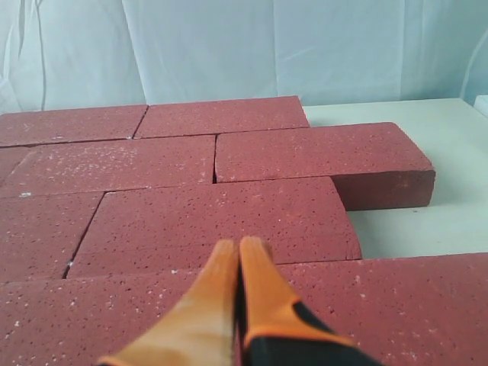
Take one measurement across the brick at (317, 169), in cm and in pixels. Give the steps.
Actual size ≈ 22.8 cm
Edge pixels: (217, 175), (430, 163)
Size in the image = sqrt((430 - 217)^2 + (175 - 163)^2) = 213 px
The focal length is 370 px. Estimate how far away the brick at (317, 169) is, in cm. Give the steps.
Depth = focal length * actual size / size in the image = 370 * 22.8 / 213 = 39.6 cm
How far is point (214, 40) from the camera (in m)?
0.648
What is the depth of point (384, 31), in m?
0.639
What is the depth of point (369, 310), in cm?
25.4
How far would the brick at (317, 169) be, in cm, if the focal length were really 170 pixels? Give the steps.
Depth = focal length * actual size / size in the image = 170 * 22.8 / 213 = 18.2 cm
